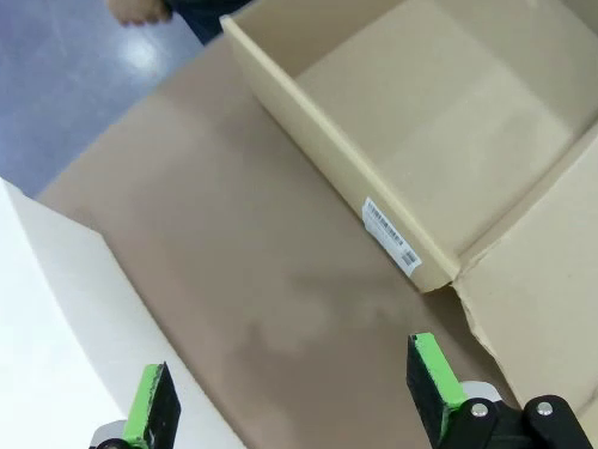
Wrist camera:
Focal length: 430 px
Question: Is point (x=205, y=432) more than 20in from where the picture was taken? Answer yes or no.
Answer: no

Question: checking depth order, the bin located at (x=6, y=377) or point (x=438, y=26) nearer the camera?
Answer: the bin located at (x=6, y=377)

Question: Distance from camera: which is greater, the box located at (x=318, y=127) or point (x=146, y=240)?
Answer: point (x=146, y=240)

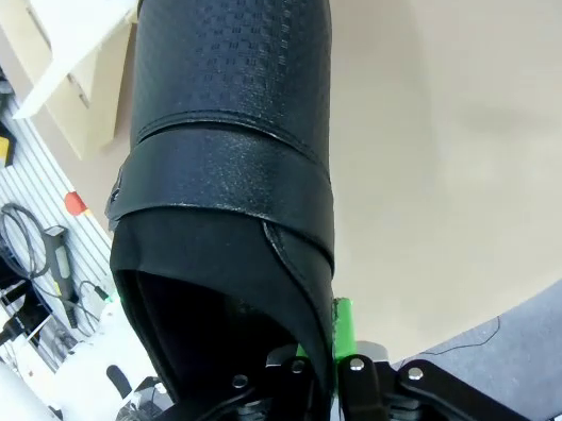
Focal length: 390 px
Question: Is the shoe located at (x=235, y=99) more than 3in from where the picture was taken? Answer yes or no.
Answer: yes

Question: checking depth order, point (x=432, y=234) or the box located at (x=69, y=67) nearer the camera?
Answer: the box located at (x=69, y=67)

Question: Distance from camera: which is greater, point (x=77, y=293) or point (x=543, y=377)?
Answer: point (x=543, y=377)

